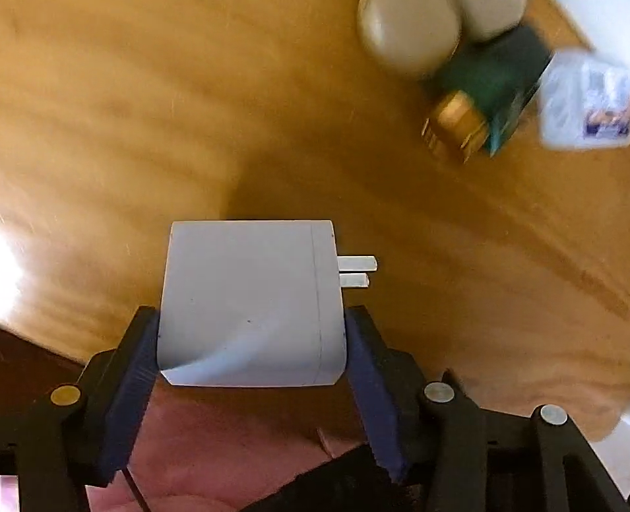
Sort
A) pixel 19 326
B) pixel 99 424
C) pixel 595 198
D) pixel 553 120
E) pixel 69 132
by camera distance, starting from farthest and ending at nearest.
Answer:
pixel 595 198, pixel 553 120, pixel 19 326, pixel 69 132, pixel 99 424

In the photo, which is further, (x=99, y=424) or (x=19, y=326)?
(x=19, y=326)

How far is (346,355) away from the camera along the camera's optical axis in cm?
11.7

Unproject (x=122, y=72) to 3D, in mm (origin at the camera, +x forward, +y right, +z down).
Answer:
(143, -79, -76)

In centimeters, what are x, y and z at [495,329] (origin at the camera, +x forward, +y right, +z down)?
(26.9, 13.1, 5.5)

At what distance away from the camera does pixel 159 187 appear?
165mm

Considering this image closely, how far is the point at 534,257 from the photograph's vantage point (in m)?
0.259

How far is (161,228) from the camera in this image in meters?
0.172

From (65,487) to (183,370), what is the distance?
0.198 ft

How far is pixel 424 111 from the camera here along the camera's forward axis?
0.635 ft

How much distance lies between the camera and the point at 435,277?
0.231m

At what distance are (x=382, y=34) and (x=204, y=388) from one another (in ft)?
0.653

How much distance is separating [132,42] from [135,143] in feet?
0.146

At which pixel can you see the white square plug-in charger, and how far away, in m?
[251,304], 0.119 m

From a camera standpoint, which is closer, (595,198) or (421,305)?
(421,305)

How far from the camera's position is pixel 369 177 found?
196mm

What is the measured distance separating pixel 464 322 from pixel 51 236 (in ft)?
0.803

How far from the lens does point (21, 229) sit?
0.491 ft
